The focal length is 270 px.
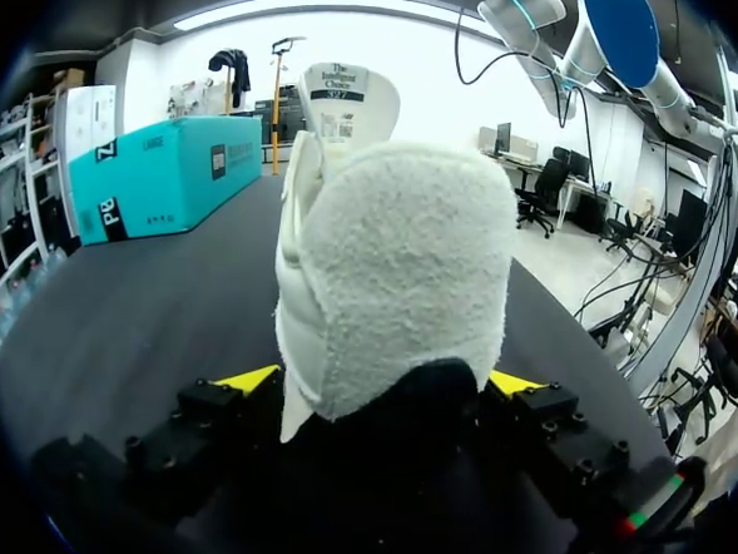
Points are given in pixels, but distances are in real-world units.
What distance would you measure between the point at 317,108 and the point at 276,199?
311 millimetres

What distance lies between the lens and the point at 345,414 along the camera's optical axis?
0.230 ft

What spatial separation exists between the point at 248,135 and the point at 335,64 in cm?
47.0

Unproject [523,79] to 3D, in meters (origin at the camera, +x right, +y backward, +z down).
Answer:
(2.114, -2.415, -2.764)

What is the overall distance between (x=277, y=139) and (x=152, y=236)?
2.518 meters

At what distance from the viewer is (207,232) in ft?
0.973

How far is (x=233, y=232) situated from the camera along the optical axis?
0.295m

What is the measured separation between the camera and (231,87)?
5.752 ft

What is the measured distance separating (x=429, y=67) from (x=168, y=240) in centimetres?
336.7

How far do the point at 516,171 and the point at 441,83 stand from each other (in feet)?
5.032

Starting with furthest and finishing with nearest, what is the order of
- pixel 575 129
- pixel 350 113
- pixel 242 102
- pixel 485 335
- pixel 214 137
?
1. pixel 575 129
2. pixel 242 102
3. pixel 214 137
4. pixel 350 113
5. pixel 485 335

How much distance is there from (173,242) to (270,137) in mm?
2594

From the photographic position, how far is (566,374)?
0.437 feet

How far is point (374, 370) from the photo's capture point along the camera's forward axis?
63mm

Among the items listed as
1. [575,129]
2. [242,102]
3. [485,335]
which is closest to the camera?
[485,335]

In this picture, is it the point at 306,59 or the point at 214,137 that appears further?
the point at 306,59

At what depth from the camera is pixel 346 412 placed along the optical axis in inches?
2.74

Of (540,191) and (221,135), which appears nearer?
(221,135)

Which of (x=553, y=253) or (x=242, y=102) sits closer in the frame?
(x=242, y=102)

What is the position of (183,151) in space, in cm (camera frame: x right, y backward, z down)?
(-23.7, -24.6, -16.0)

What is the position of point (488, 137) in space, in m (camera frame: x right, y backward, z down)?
(1.536, -2.839, -1.828)

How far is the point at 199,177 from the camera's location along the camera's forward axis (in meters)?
0.304

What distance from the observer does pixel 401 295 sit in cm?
5.7
